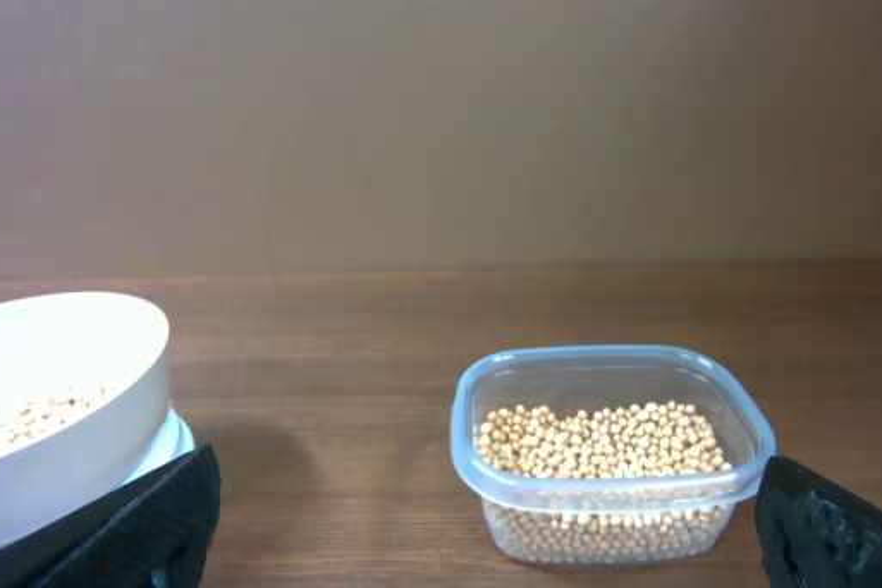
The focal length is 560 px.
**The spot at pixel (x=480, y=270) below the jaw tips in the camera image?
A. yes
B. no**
B

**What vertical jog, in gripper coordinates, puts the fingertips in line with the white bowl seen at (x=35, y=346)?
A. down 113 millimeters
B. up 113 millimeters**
A

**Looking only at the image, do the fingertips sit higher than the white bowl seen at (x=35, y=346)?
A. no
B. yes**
A

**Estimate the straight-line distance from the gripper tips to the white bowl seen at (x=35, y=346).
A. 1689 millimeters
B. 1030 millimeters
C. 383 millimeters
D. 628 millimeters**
C

